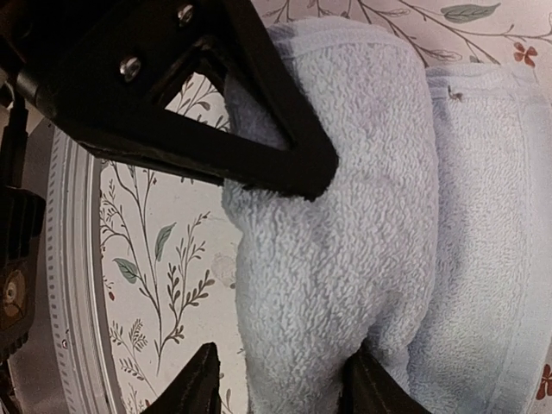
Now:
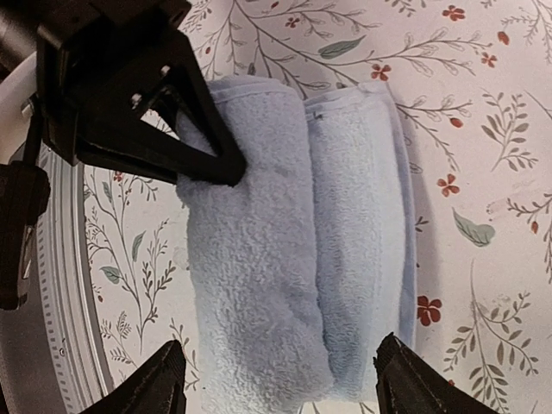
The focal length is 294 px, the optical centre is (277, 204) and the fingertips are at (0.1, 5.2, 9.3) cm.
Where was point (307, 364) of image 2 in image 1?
out of view
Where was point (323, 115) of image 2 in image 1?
[464, 94]
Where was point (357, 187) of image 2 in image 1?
[502, 213]
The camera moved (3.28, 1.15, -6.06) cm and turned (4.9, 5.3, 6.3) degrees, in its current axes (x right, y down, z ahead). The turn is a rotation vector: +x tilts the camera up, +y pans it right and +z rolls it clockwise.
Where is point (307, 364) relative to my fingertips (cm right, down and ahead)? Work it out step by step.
Same point in image 1: out of view, so can't triangulate
Depth by eye ~ 11.5 cm
Right of the camera ~ 1.3 cm
Down from the camera ~ 6.9 cm
From the fingertips = (right, down, depth) - fingertips = (1.3, 6.9, 11.5) - (0.1, 5.2, 9.3) = (1.2, 1.7, 2.2) cm
Between the fingers? no
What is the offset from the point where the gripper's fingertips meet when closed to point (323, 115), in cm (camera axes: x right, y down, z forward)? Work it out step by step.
Same point in image 1: (464, 94)
Lens distortion: too large to triangulate
Depth by eye ~ 16.5 cm
Right of the camera ~ 2.7 cm
Down from the camera ~ -5.2 cm
From the fingertips = (right, down, depth) - fingertips = (2.7, -5.2, 16.5) - (0.1, 5.2, 9.3) = (2.6, -10.4, 7.2) cm
Between the fingers? no
